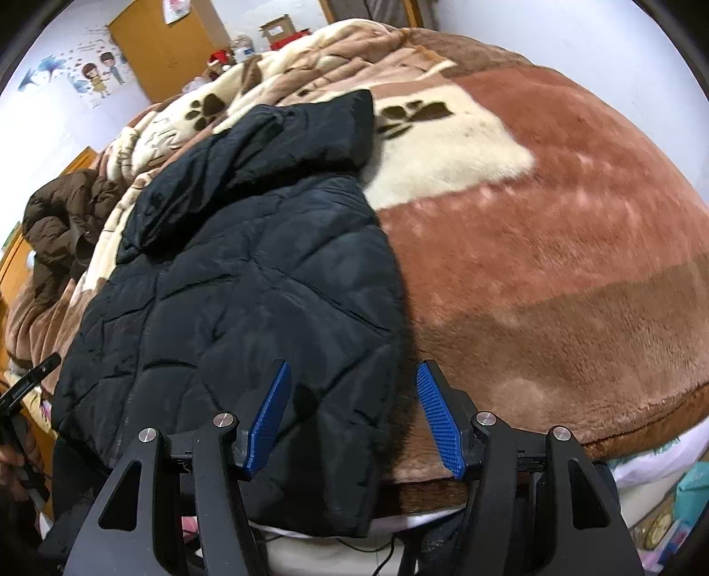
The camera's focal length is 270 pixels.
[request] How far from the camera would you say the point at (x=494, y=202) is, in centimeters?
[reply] The camera is 21.1 cm from the point at (x=494, y=202).
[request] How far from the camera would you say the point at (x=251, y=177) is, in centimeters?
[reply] The camera is 27.9 cm from the point at (x=251, y=177).
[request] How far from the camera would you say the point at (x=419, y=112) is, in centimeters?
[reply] The camera is 32.2 cm from the point at (x=419, y=112).
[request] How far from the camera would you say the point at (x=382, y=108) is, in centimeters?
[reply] The camera is 36.2 cm from the point at (x=382, y=108).
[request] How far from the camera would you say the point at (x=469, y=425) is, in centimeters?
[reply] The camera is 7.2 cm from the point at (x=469, y=425).
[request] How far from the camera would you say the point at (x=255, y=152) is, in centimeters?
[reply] The camera is 28.0 cm from the point at (x=255, y=152).
